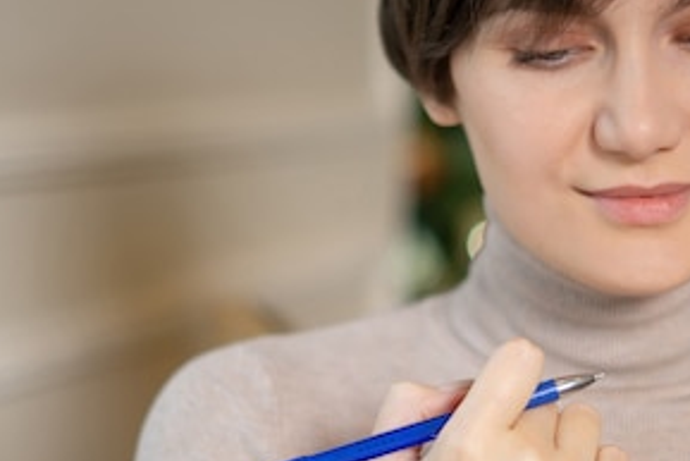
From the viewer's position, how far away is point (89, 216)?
150 centimetres

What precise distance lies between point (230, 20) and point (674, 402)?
0.80m

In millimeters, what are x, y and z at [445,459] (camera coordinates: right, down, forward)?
(45, 103, 797)

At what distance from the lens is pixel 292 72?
1.96 m

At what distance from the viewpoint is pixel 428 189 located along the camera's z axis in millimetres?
3532

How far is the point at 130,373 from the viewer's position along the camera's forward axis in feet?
5.28

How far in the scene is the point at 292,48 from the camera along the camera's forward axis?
6.41 ft

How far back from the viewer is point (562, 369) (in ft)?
3.69

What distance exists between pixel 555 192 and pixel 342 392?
0.20 metres

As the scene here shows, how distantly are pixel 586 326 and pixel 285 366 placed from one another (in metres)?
0.19

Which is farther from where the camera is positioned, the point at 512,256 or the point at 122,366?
the point at 122,366

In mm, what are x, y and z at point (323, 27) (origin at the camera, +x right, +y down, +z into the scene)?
(-24, -232, 2047)

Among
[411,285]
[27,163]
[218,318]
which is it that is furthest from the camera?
[411,285]

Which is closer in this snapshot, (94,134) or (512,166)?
(512,166)

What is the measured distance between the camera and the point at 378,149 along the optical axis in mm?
2232

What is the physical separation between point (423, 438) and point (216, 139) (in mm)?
917

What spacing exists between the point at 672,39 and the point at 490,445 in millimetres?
309

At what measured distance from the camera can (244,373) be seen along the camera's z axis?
1108mm

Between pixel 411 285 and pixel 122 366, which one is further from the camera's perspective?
pixel 411 285

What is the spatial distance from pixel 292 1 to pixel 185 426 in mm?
939

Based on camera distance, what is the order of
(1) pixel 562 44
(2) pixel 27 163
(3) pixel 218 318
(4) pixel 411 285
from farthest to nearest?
(4) pixel 411 285, (3) pixel 218 318, (2) pixel 27 163, (1) pixel 562 44

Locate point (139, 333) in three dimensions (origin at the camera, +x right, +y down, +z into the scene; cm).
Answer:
(-18, 9, 160)

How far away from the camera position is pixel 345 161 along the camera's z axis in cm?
212
